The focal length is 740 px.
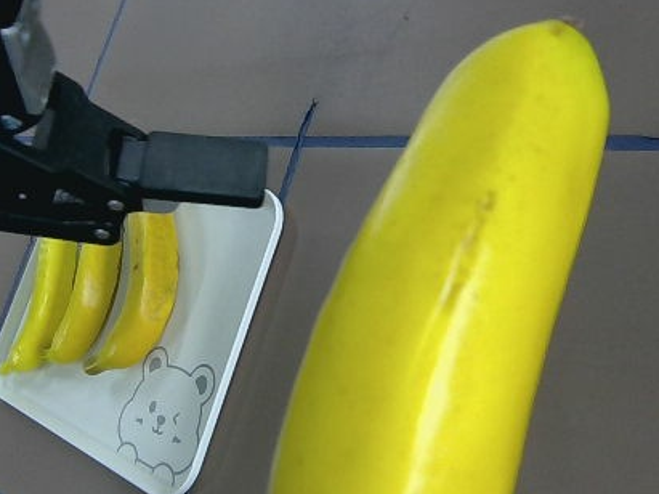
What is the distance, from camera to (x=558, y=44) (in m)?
0.157

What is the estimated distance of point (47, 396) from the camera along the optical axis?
74.7 cm

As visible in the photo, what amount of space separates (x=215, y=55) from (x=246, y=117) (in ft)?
0.367

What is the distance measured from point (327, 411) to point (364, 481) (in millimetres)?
14

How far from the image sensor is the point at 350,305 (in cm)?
13.4

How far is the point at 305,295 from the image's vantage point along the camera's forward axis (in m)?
0.578

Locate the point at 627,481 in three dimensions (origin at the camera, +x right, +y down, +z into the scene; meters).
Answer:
(0.155, 0.122, 0.391)

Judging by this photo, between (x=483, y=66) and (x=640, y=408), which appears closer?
(x=483, y=66)

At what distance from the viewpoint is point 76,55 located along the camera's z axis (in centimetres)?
98.0

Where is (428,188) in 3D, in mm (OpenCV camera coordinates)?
(19, -11, 139)

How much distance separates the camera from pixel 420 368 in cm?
12.0

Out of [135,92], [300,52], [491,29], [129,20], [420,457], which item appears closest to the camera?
[420,457]

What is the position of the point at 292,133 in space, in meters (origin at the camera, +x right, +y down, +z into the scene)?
(-0.032, -0.100, 0.650)

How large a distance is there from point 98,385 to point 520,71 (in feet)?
2.065

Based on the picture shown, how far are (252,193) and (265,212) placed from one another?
335 mm

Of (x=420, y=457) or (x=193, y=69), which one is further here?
(x=193, y=69)

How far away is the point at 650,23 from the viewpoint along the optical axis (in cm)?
46.9

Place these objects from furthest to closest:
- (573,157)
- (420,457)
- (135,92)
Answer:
(135,92)
(573,157)
(420,457)

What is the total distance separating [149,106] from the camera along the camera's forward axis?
817mm

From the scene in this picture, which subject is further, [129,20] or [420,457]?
[129,20]

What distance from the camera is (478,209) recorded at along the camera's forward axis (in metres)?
0.132

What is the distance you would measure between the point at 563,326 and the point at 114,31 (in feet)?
2.351

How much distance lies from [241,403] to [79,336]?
0.216 m
